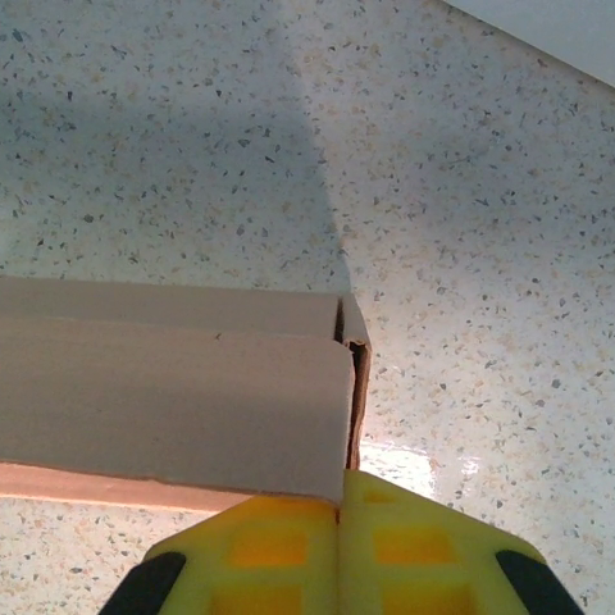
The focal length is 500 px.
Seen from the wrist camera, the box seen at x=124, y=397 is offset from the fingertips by 4 cm to the left.
